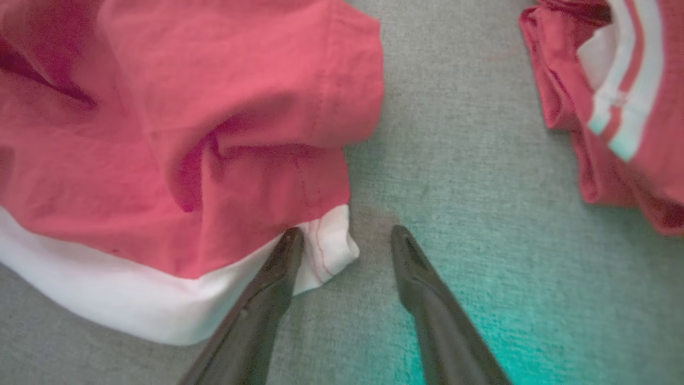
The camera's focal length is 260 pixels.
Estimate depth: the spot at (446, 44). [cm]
13.1 cm.
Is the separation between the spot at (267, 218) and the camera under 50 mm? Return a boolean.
False
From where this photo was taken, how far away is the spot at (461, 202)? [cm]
9.9 cm.
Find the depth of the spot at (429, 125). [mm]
113 mm.
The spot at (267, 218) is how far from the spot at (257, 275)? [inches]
0.8 in.
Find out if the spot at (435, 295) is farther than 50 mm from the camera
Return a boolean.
True
